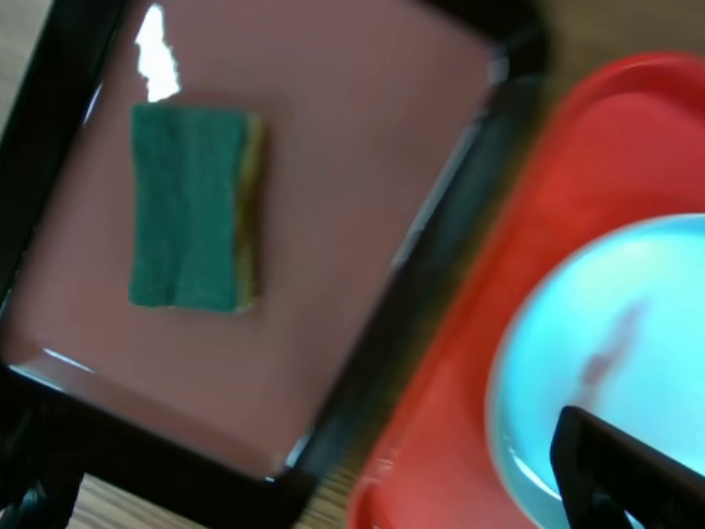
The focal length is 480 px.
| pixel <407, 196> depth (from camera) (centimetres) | 23.8 |
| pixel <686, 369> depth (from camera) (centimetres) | 26.2 |
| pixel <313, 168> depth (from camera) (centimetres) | 23.3 |
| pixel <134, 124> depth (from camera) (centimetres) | 20.1 |
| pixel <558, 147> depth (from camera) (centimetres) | 24.0 |
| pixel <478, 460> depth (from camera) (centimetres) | 26.5 |
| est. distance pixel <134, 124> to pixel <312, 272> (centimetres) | 10.7 |
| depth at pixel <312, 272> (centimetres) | 24.1 |
